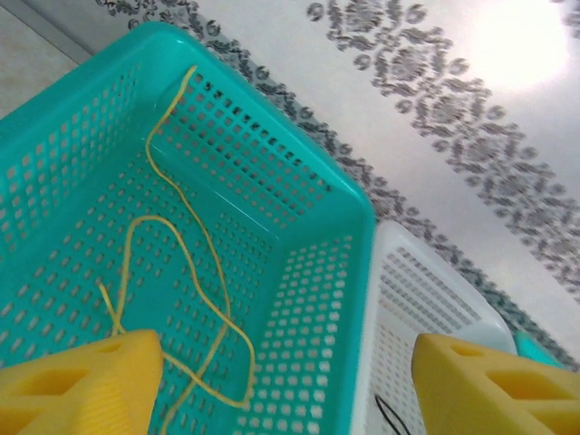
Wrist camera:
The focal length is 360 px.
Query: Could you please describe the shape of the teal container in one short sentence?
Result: It is a rectangular, open-topped basket with rounded corners.
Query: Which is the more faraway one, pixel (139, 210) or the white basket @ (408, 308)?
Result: the white basket @ (408, 308)
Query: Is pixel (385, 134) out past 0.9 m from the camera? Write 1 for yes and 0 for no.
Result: 0
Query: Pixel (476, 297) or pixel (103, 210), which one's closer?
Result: pixel (103, 210)
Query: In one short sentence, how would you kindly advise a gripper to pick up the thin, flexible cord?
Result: Pinch it gently at one point and lift slowly so that it doesn't snag on the basket's holes.
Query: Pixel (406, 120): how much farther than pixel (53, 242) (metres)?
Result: 0.10 m
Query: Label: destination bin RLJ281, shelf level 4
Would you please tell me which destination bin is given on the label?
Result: Bin RLJ281
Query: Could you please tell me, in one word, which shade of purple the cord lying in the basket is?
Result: Yellow
